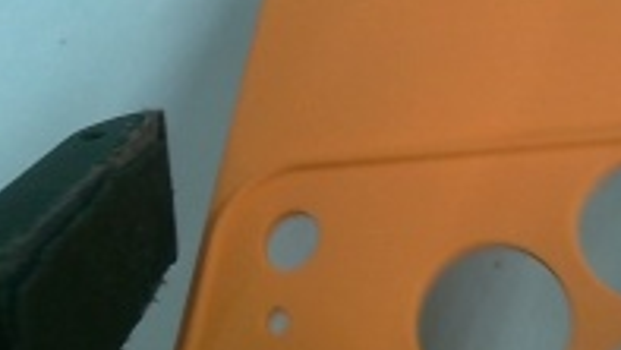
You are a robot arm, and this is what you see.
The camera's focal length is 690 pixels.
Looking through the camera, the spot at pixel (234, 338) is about 7 centimetres away.
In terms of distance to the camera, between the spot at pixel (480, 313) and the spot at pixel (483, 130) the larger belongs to the spot at pixel (480, 313).
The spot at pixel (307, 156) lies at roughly 8 centimetres from the camera.
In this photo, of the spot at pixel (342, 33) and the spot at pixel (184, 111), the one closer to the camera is the spot at pixel (342, 33).
